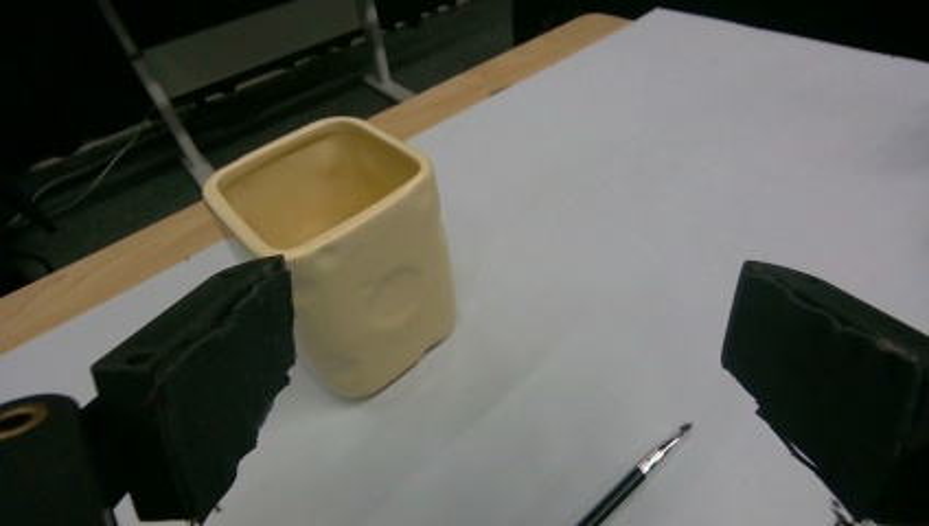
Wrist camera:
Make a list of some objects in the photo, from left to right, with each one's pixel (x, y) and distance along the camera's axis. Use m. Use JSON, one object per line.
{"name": "yellow ceramic cup", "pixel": [351, 209], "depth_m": 0.270}
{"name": "black pen", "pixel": [636, 476], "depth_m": 0.210}

